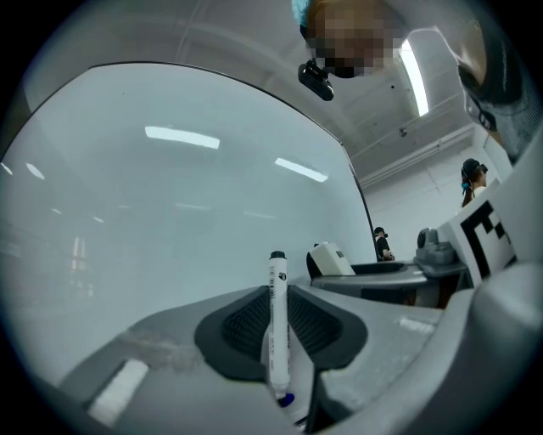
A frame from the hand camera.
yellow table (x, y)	no yellow table in view
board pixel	x=153, y=213
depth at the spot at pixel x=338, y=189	33.1 cm
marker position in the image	x=277, y=324
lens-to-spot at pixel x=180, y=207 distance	12.2 cm
